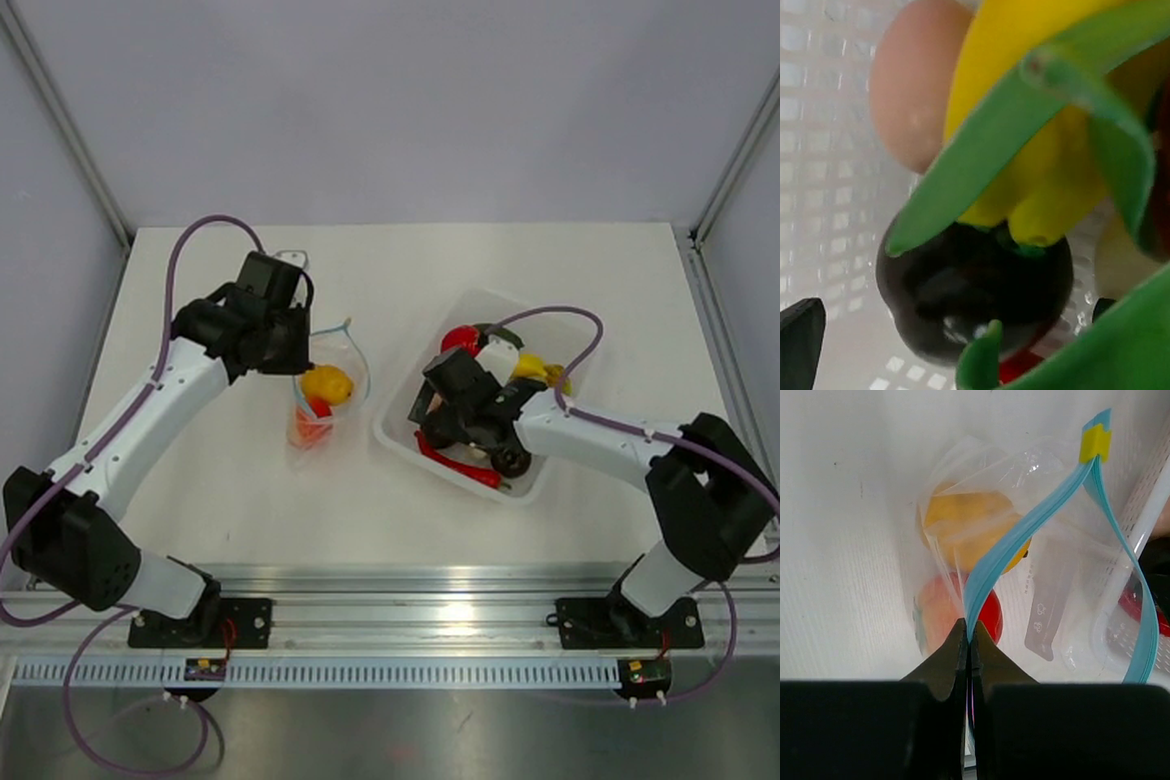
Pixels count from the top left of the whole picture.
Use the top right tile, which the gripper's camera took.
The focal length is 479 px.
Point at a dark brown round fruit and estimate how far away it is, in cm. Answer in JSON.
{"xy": [969, 289], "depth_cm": 14.2}
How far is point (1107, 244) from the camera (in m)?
0.143
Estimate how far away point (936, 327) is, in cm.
14.7
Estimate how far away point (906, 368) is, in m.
0.211
